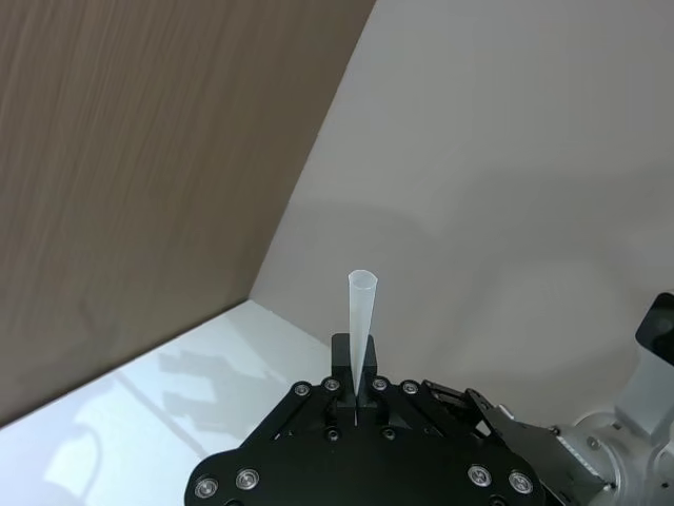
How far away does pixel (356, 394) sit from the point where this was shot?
Around 5.5 in.

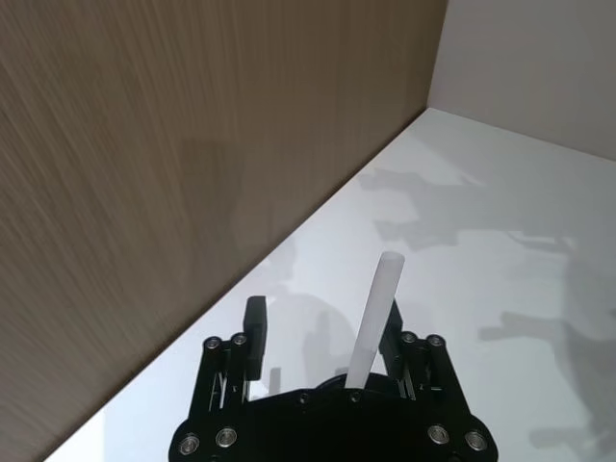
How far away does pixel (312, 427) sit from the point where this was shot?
Around 3.9 in.

